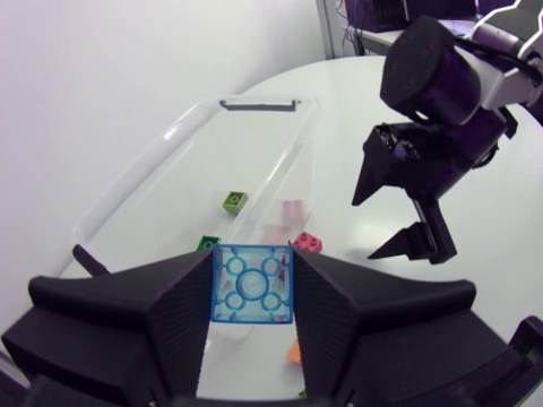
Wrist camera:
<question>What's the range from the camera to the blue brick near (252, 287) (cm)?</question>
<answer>9.6 cm</answer>
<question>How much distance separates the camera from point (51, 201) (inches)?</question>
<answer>14.8 in</answer>
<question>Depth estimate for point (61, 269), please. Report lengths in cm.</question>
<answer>41.5 cm</answer>
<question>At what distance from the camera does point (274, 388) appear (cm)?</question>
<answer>23.7 cm</answer>
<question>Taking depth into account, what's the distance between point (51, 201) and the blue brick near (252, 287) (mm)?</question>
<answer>515 mm</answer>
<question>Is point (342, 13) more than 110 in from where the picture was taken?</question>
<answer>no</answer>
